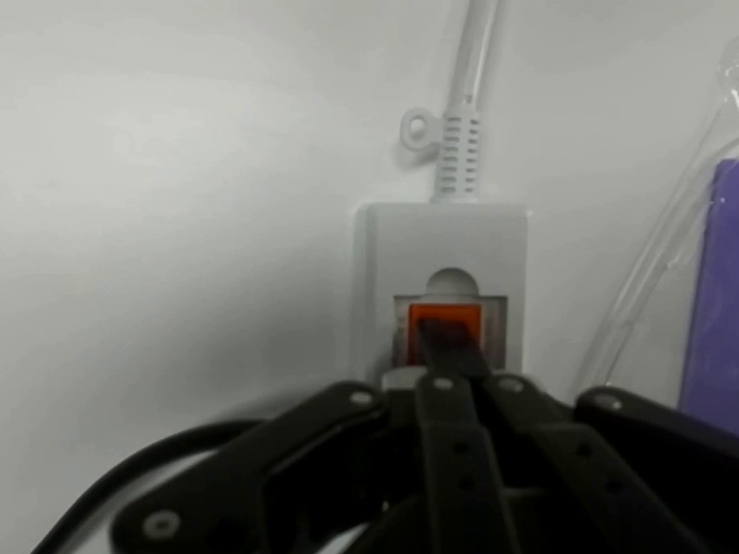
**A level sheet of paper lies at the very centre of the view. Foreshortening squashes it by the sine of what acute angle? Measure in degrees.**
81

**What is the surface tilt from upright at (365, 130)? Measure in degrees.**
90

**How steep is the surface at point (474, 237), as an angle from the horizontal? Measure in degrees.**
10

